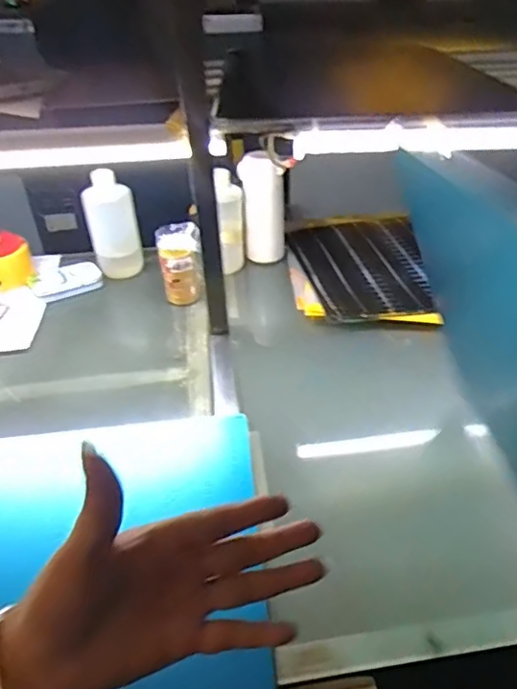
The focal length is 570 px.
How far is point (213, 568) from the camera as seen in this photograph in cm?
32.2

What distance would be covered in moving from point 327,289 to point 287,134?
27.7cm

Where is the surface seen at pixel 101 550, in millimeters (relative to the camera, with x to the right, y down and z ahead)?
(-79, 104, 288)

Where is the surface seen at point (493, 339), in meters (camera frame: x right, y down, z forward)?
(0.393, -0.008, 0.933)

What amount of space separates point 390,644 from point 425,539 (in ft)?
1.473

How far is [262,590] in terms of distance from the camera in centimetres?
32.7

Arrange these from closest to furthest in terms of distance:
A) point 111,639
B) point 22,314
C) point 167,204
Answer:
point 111,639 < point 22,314 < point 167,204

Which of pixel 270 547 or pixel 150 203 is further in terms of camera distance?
pixel 150 203

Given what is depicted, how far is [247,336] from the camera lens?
3.516 ft

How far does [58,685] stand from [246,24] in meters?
1.665

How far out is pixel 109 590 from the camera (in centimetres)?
29.2

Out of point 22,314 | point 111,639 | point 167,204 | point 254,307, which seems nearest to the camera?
point 111,639

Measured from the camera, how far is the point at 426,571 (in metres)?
0.856

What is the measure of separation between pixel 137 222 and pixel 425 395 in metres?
0.563

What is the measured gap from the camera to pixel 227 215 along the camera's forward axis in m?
0.893

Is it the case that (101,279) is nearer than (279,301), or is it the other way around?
(101,279)

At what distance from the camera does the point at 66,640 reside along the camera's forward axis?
28.4 centimetres

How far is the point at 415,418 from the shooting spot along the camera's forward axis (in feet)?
3.138

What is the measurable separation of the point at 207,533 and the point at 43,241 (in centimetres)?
170.0

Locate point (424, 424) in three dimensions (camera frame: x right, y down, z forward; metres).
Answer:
(0.284, 0.136, 0.953)

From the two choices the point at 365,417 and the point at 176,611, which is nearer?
the point at 176,611

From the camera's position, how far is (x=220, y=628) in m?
0.313

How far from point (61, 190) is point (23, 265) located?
82.7cm
